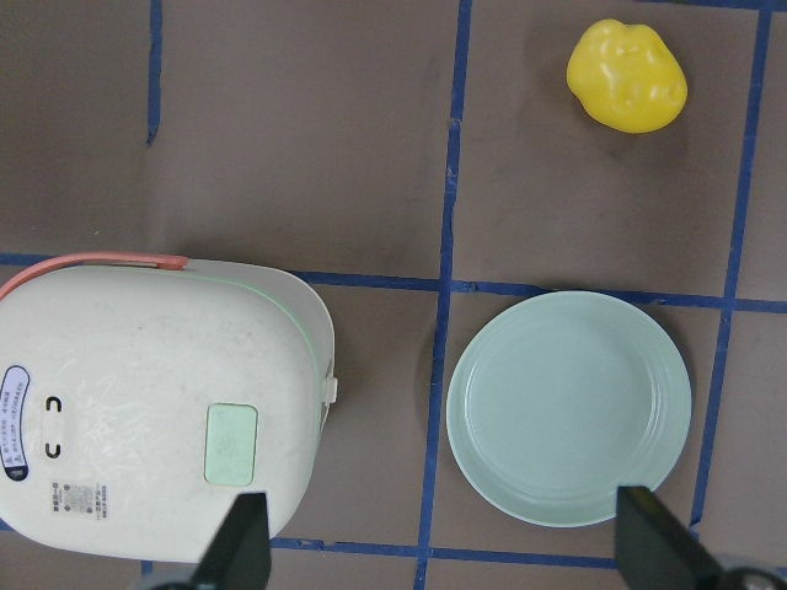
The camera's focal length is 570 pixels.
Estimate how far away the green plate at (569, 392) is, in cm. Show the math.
Physical size ≈ 20.3 cm
Edge pixels: (465, 475), (670, 340)
Apparent size = √((670 − 465)² + (475 − 340)²) = 245 px
Distance = focal length × physical size ÷ apparent size = 570 × 20.3 ÷ 245 = 47.2 cm
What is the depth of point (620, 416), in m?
0.489
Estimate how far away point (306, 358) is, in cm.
32.2
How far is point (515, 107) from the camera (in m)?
0.464
